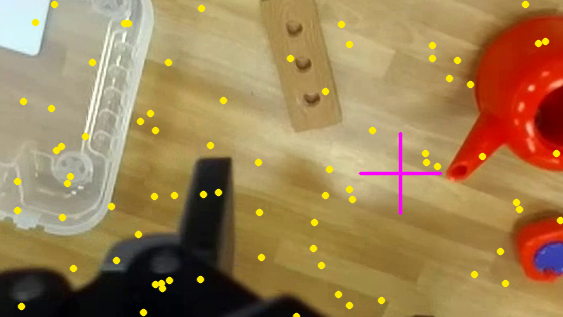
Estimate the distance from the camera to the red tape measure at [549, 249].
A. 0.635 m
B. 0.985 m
A.
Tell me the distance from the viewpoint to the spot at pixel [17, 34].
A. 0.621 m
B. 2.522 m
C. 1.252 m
A.
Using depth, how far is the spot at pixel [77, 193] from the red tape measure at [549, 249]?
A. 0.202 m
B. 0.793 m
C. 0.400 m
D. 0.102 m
C.
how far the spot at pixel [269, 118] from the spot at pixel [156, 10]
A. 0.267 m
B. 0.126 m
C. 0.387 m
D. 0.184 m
B.
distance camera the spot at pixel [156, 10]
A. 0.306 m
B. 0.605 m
B.
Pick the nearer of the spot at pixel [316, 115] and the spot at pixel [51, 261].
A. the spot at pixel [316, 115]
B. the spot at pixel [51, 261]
A.
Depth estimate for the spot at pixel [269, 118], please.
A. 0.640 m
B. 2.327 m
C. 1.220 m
A.
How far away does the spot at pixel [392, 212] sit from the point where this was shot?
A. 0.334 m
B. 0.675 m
B.
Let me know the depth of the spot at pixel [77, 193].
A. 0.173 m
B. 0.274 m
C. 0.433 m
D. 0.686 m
D.
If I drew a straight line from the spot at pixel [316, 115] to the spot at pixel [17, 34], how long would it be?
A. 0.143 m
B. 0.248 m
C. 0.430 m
B.
